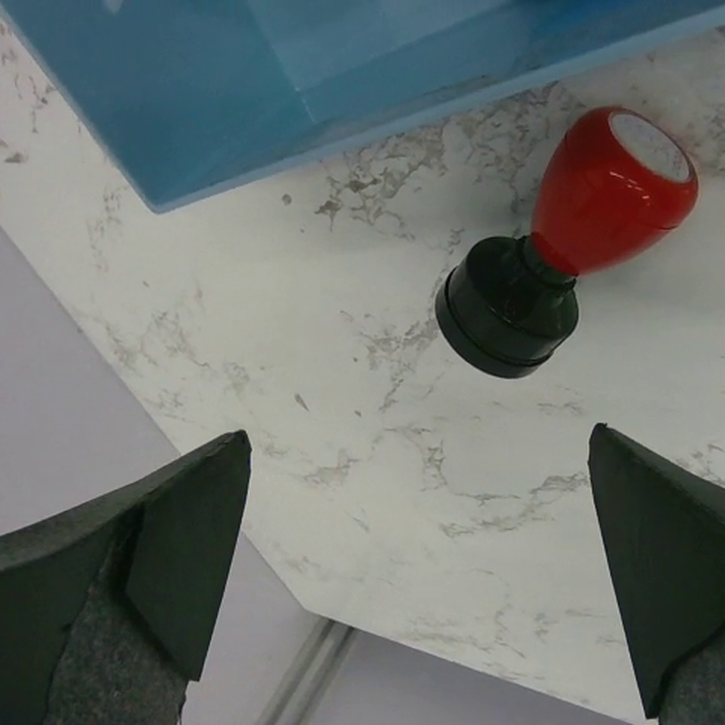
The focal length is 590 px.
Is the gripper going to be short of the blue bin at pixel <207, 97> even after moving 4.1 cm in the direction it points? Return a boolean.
true
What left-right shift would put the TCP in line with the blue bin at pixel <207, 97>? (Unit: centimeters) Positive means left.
5.9
